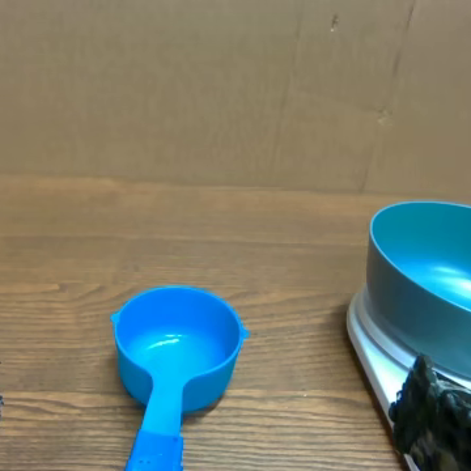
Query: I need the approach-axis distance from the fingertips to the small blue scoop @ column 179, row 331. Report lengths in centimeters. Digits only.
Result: 19.2
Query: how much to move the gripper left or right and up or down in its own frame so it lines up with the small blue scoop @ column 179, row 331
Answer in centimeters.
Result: left 1.9, down 13.8
